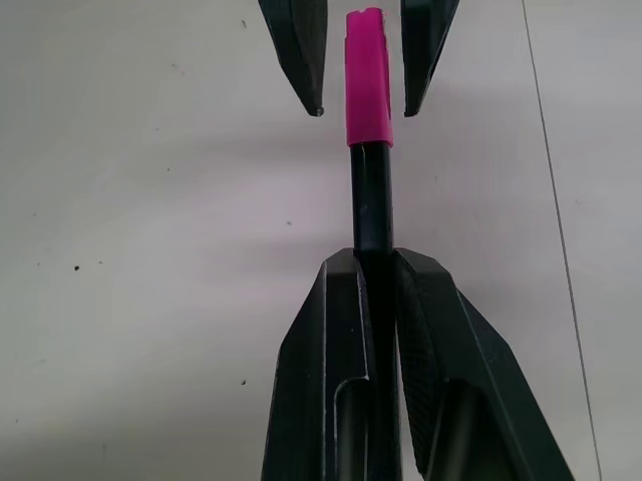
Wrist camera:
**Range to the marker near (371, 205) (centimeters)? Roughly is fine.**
Approximately 10 cm.

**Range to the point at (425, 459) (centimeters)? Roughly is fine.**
Approximately 7 cm.

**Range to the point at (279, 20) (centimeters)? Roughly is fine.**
Approximately 10 cm.

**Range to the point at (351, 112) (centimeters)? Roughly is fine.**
Approximately 10 cm.

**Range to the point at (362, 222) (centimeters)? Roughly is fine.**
Approximately 10 cm.

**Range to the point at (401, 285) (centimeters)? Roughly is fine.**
Approximately 9 cm.

